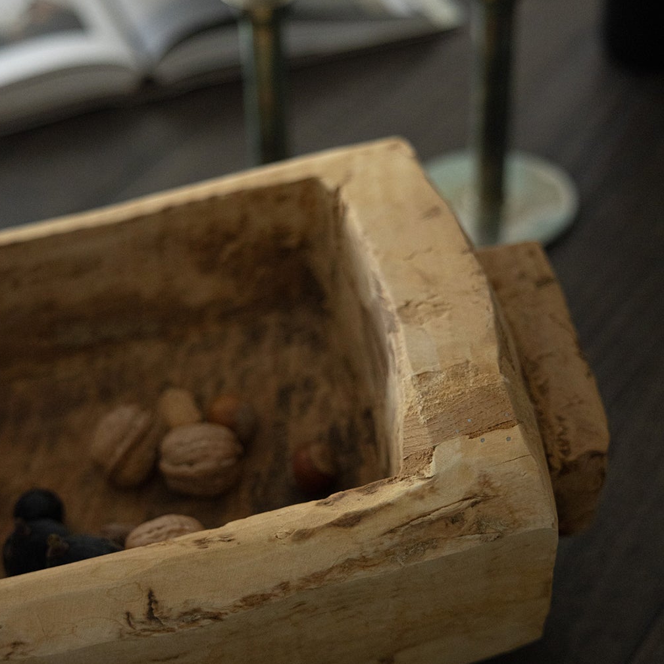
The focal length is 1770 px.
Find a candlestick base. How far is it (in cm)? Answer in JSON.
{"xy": [522, 197], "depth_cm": 84.1}
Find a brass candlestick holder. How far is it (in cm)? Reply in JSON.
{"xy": [487, 159], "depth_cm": 81.6}
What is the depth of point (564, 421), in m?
0.587
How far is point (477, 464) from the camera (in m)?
0.549
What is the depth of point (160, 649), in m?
0.539
